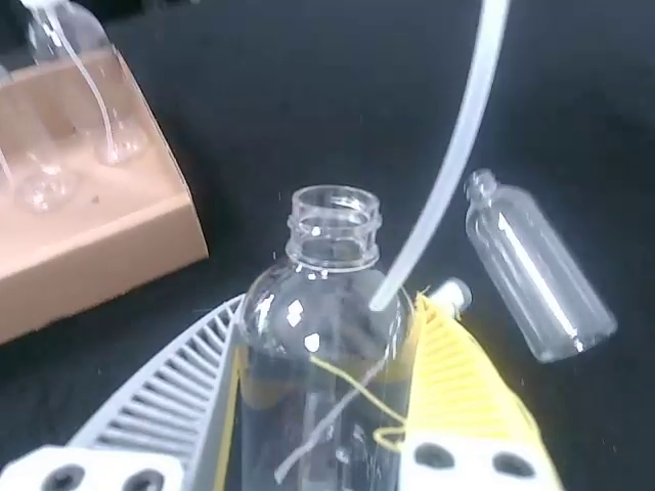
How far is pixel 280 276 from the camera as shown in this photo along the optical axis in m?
0.11

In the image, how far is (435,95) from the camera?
0.40 metres

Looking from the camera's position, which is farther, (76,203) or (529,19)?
(529,19)

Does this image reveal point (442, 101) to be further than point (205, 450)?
Yes

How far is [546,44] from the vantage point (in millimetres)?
438

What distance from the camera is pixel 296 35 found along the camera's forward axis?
1.515 feet

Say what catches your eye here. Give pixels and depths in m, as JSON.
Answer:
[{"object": "uncapped bottle", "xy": [333, 219], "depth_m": 0.104}]

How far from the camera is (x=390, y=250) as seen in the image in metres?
0.31

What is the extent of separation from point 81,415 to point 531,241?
0.860ft

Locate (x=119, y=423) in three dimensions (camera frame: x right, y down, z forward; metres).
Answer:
(-0.035, 0.033, 0.084)

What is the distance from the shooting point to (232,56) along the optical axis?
0.44 metres

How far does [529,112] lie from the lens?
38.4 cm

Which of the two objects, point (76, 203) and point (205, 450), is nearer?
point (205, 450)

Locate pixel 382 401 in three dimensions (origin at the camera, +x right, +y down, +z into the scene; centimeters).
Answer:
(1.5, 3.6, 10.4)

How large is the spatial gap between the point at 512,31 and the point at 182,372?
47.5 centimetres

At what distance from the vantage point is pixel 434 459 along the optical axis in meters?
0.08

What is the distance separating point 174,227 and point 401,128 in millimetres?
207

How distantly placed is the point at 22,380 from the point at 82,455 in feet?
0.74
